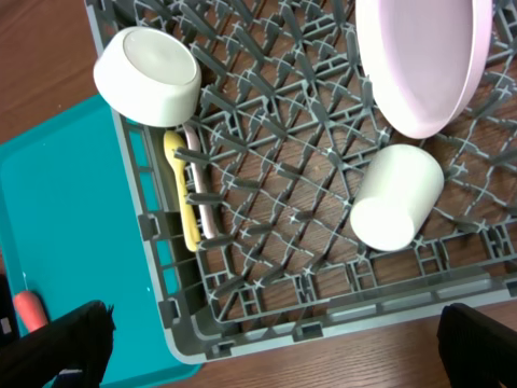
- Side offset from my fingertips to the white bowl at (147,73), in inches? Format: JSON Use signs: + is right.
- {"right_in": -5.3}
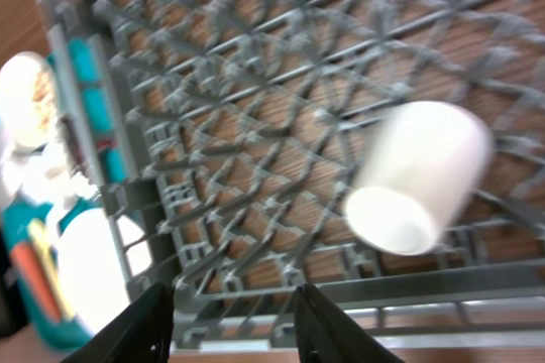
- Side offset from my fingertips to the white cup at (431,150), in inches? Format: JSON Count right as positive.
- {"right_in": 4.6}
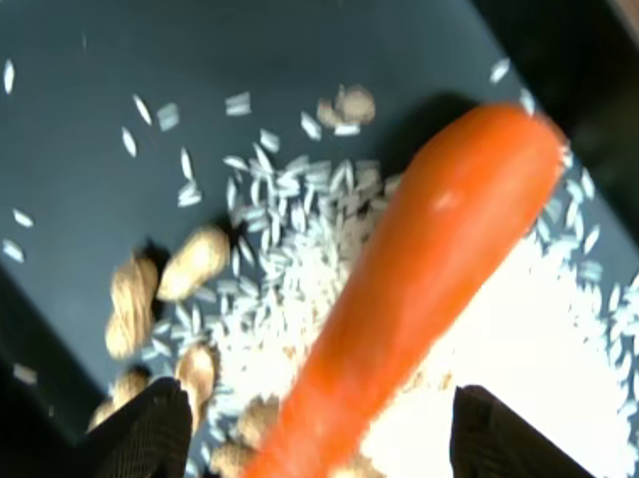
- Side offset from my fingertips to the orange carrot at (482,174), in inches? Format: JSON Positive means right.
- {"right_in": 1.4}
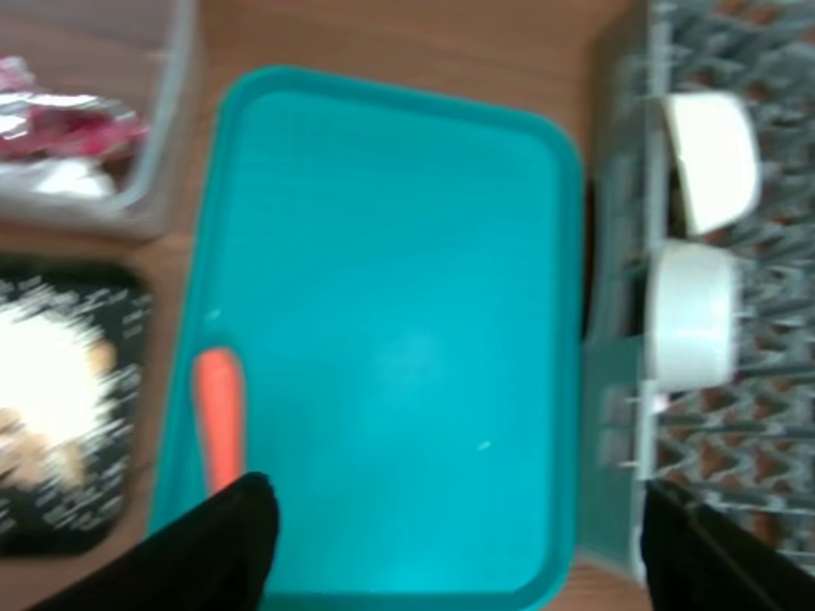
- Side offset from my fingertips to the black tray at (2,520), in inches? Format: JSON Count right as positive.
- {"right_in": -11.7}
